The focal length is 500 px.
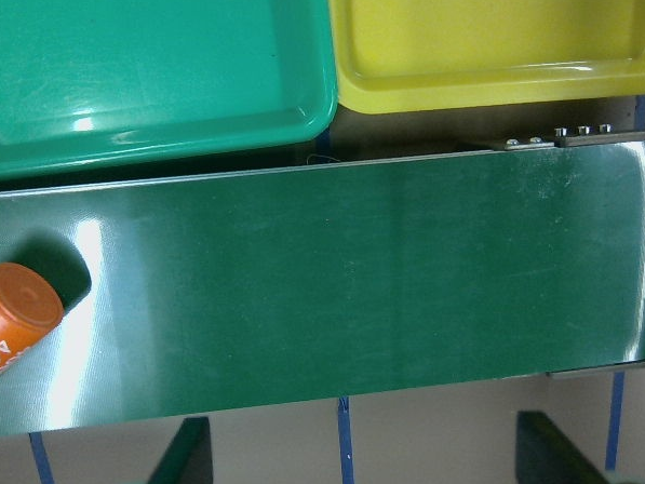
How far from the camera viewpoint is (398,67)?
34.2 cm

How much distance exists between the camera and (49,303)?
0.917 feet

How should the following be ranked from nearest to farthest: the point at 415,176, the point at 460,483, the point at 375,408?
the point at 415,176, the point at 375,408, the point at 460,483

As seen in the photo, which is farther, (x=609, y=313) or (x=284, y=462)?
(x=284, y=462)

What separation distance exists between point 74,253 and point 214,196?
88 millimetres

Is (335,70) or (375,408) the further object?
(375,408)

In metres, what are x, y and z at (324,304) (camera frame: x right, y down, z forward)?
(0.001, 0.038, 0.310)

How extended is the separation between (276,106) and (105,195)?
0.124 metres

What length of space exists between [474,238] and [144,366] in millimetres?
218

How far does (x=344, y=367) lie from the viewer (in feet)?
1.056

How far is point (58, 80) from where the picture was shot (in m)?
0.325

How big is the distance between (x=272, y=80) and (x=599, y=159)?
0.210m

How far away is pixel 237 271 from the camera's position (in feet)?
0.987

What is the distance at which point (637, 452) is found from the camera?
44.9 cm

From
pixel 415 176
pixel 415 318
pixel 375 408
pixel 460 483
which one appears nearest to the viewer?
pixel 415 176

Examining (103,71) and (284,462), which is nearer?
(103,71)

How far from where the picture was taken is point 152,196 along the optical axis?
0.285 m

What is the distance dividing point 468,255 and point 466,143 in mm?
92

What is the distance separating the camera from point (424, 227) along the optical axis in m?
0.303

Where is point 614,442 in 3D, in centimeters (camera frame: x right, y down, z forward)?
(25.9, 17.8, 44.3)

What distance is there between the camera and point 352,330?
0.316 metres

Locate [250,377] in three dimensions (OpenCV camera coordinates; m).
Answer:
(-0.046, 0.086, 0.318)

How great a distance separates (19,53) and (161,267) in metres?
0.169
